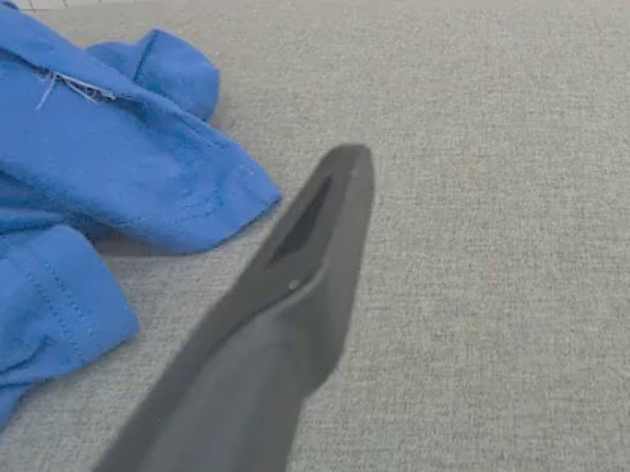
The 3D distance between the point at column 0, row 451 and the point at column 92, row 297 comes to 48 mm.
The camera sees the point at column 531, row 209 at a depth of 261 mm.
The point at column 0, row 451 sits 239 mm from the camera.
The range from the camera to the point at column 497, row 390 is 215 mm.
